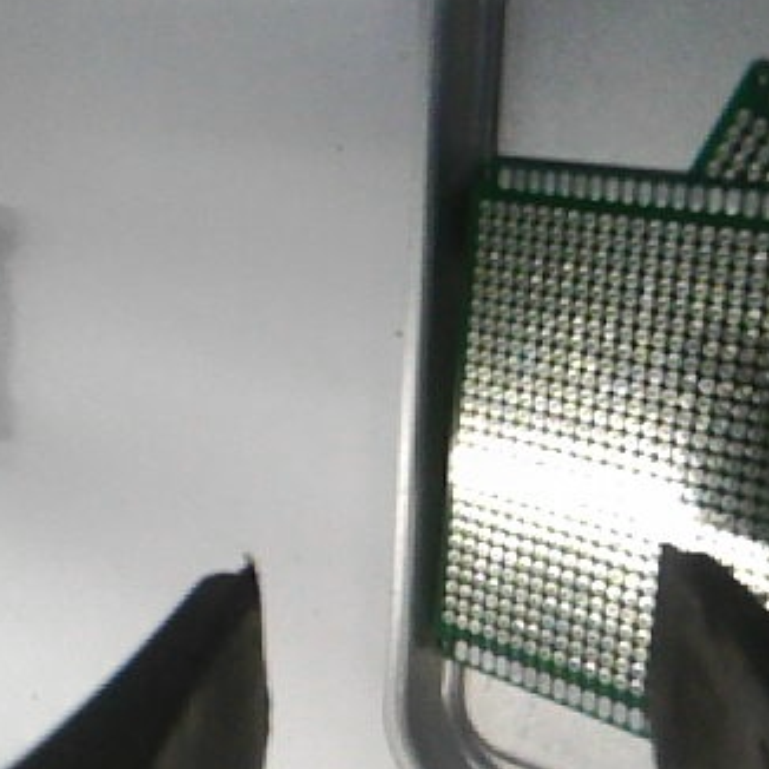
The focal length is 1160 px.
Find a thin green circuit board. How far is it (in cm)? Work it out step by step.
Position in the image: (664, 340)
Opposite edges: (616, 723), (683, 180)
Span in the image = √((683 - 616)² + (723 - 180)²) = 547 px
Physical span ≈ 7.9 cm
Depth = focal length · physical span / span in the image = 1160 · 7.9 / 547 = 16.8 cm
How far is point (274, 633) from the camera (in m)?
0.215
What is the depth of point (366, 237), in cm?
19.5
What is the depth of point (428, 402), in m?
0.181
